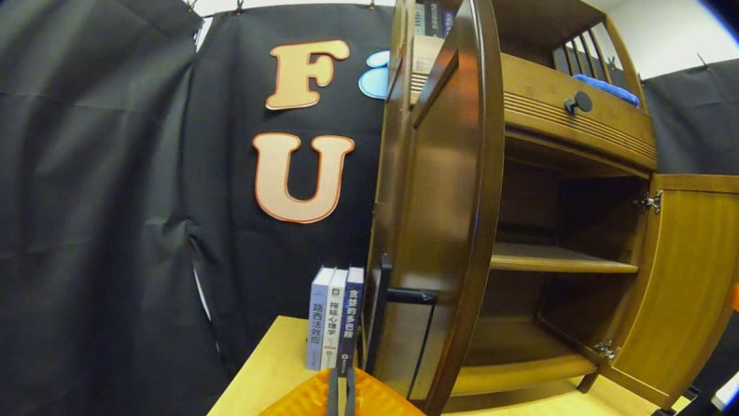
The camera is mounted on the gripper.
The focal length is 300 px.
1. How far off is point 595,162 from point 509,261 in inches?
Best guess: 11.3 inches.
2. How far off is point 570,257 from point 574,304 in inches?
Best guess: 9.6 inches.
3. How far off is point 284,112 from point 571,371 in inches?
Best guess: 45.6 inches.
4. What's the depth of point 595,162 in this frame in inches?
17.4 inches.
